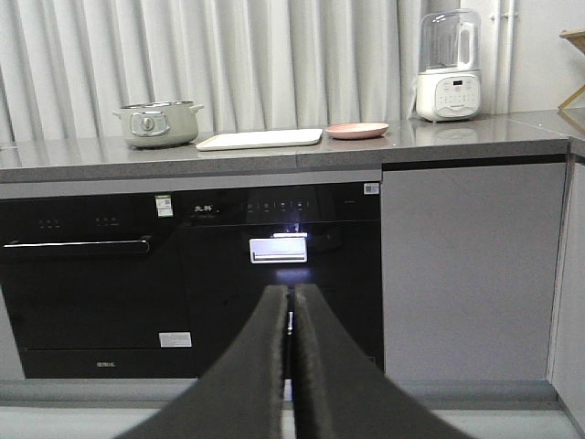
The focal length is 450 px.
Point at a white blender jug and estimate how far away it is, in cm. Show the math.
Location: (450, 75)
Endpoints: (419, 65), (478, 65)
Apparent size = 478 - 419 = 59 px
Actual size ≈ 21.5 cm
Distance = focal length × actual size / apparent size = 450 × 21.5 / 59 = 164.0 cm
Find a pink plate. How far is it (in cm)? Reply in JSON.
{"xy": [345, 134], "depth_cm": 135.3}
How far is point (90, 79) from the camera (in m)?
1.897
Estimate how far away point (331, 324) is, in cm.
9.5
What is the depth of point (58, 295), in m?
1.417
